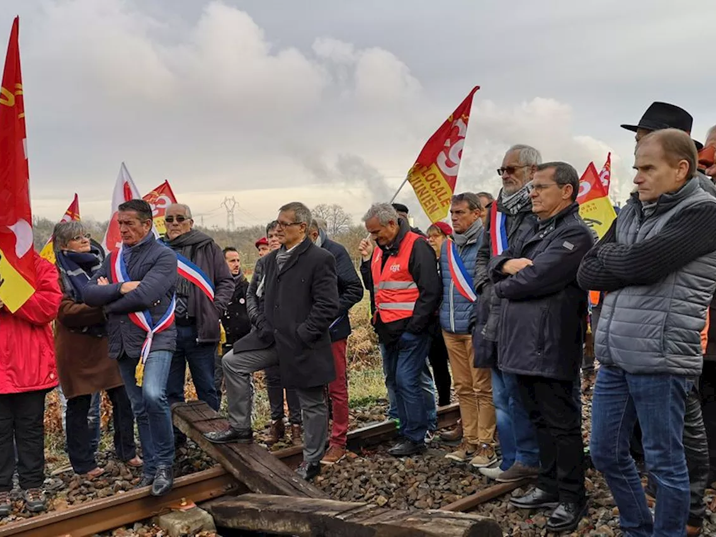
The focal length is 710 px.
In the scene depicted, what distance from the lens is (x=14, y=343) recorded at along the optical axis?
18.2 ft

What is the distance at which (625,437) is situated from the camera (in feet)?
13.2

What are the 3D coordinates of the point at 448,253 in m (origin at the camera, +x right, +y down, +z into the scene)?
(0.83, -0.14, 6.53)

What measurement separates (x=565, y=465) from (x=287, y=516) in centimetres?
189

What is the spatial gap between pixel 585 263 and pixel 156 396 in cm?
348

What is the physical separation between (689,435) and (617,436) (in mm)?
816

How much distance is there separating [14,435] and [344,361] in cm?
301

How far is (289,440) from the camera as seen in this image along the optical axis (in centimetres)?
739

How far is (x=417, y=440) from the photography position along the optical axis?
6.77 meters

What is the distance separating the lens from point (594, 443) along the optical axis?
4.04 meters

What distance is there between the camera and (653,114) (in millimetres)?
5039

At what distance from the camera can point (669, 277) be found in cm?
365

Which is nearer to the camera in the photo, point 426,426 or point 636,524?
point 636,524

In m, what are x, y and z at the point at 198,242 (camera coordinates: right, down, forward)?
(-1.62, -0.26, 7.17)

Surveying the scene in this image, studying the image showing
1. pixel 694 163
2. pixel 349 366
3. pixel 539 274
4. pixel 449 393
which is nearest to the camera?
pixel 694 163

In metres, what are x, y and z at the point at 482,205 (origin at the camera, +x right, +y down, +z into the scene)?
(1.25, -0.63, 7.11)

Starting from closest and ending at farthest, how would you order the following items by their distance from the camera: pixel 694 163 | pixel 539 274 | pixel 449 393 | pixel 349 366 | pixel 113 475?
pixel 694 163 → pixel 539 274 → pixel 113 475 → pixel 449 393 → pixel 349 366

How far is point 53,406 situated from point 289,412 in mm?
4029

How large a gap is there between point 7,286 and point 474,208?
3.90 m

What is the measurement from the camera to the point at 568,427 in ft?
15.6

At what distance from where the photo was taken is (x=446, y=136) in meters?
7.92

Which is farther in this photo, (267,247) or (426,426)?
(267,247)

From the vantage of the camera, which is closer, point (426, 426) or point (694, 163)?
point (694, 163)
